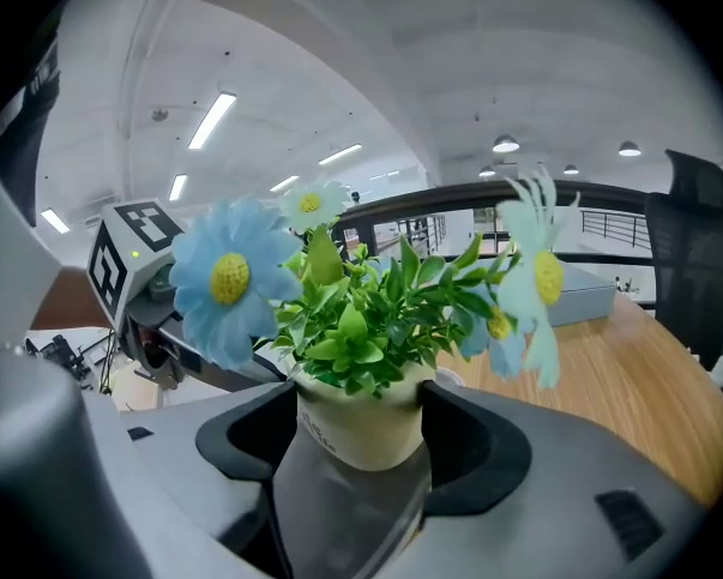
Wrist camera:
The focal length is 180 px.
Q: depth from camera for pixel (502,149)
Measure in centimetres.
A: Pixel (502,149) sits about 239 centimetres away.
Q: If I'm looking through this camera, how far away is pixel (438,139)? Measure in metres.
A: It's about 4.14 metres away.
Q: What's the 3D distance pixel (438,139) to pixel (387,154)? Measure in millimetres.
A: 1578 millimetres
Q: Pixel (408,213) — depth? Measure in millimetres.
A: Roughly 598 millimetres from the viewpoint.
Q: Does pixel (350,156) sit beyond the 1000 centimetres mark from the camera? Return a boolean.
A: False
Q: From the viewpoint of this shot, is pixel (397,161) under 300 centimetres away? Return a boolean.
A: False
